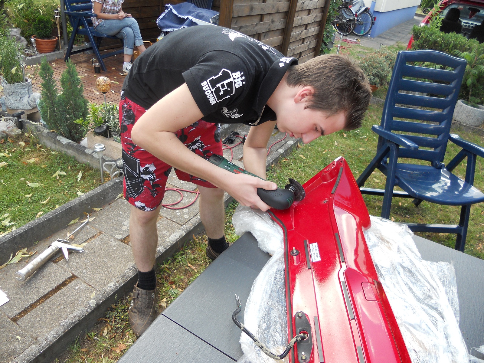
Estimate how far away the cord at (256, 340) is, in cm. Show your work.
Edges: (235, 296), (307, 337)
Actual size ≈ 19.5 cm
Size in the image = √((307 − 235)² + (337 − 296)²) = 83 px
Focal length ≈ 380 px
Depth = focal length × actual size ÷ size in the image = 380 × 19.5 ÷ 83 = 89.3 cm
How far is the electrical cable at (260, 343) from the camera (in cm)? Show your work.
Edges: (235, 296), (307, 337)
Actual size ≈ 19.5 cm
Size in the image = √((307 − 235)² + (337 − 296)²) = 83 px
Depth = focal length × actual size ÷ size in the image = 380 × 19.5 ÷ 83 = 89.3 cm
